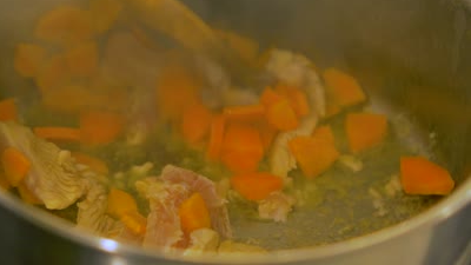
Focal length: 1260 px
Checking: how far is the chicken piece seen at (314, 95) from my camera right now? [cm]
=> 51.1 cm
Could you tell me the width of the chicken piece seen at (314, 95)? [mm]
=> 28 mm
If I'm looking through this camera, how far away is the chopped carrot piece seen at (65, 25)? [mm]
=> 498 mm
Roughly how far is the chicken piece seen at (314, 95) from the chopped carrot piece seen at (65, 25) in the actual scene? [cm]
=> 10.5 cm
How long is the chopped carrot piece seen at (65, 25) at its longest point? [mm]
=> 22 mm
